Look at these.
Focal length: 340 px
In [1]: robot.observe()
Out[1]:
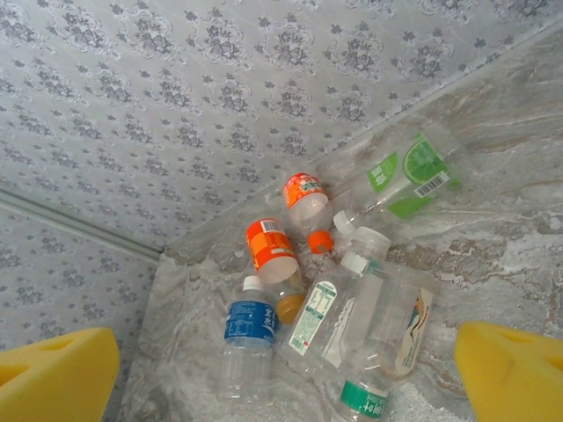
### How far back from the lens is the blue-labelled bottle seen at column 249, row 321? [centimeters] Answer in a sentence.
The image puts the blue-labelled bottle seen at column 249, row 321 at a depth of 43.4 centimetres.

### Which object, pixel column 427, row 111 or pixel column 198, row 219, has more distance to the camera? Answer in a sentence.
For pixel column 427, row 111 versus pixel column 198, row 219, the deeper object is pixel column 198, row 219.

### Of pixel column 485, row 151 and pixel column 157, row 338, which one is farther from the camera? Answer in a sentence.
Checking pixel column 157, row 338 against pixel column 485, row 151, the farther from the camera turns out to be pixel column 157, row 338.

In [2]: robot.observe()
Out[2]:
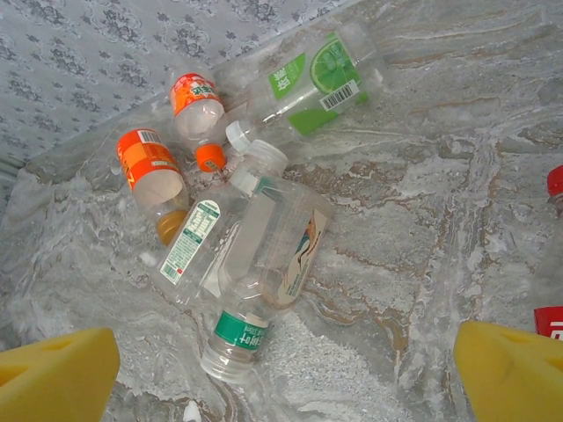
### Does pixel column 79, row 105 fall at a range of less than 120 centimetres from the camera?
Yes.

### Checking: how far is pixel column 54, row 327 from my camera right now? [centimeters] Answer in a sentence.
Pixel column 54, row 327 lies at roughly 45.6 centimetres from the camera.

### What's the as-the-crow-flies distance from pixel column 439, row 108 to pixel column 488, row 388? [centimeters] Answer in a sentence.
The 3D distance between pixel column 439, row 108 and pixel column 488, row 388 comes to 26.0 centimetres.

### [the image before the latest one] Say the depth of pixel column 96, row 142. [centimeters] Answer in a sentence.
Seen from the camera, pixel column 96, row 142 lies at a depth of 59.7 centimetres.

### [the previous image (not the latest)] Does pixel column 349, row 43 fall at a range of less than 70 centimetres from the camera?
Yes.

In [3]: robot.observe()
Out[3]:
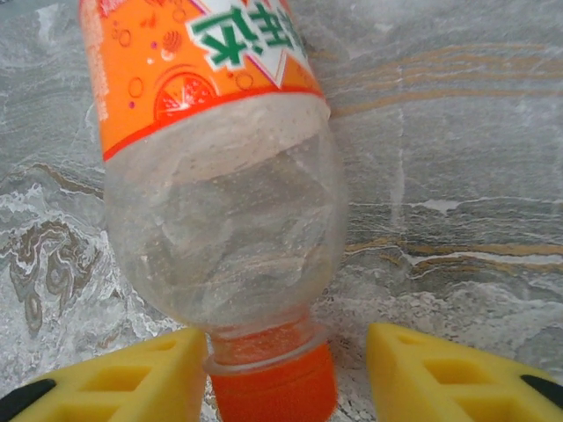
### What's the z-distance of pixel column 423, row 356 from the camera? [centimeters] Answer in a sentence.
In camera coordinates, pixel column 423, row 356 has a depth of 7.1 centimetres.

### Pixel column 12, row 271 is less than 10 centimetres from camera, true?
No.

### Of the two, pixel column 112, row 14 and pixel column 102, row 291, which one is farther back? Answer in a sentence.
Of pixel column 112, row 14 and pixel column 102, row 291, the one with the larger depth is pixel column 102, row 291.

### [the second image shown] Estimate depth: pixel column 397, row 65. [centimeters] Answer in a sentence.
The estimated depth of pixel column 397, row 65 from the camera is 32.5 centimetres.

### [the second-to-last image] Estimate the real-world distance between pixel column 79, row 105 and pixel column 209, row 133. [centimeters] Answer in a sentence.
distance from pixel column 79, row 105 to pixel column 209, row 133 is roughly 33.9 centimetres

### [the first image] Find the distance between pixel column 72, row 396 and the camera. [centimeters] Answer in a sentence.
The image puts pixel column 72, row 396 at a depth of 7.6 centimetres.

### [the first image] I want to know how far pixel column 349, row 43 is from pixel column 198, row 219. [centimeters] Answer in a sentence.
Pixel column 349, row 43 and pixel column 198, row 219 are 51.3 centimetres apart.

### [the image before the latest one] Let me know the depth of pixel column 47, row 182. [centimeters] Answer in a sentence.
The distance from the camera to pixel column 47, row 182 is 61.8 centimetres.

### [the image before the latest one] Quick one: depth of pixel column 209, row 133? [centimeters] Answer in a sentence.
The camera is separated from pixel column 209, row 133 by 38.4 centimetres.

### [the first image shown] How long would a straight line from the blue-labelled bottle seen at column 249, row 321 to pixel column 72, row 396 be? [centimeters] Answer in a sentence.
The estimated distance from pixel column 72, row 396 to the blue-labelled bottle seen at column 249, row 321 is 37.1 centimetres.

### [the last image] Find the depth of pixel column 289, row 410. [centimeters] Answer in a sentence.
The camera sees pixel column 289, row 410 at a depth of 7.4 centimetres.

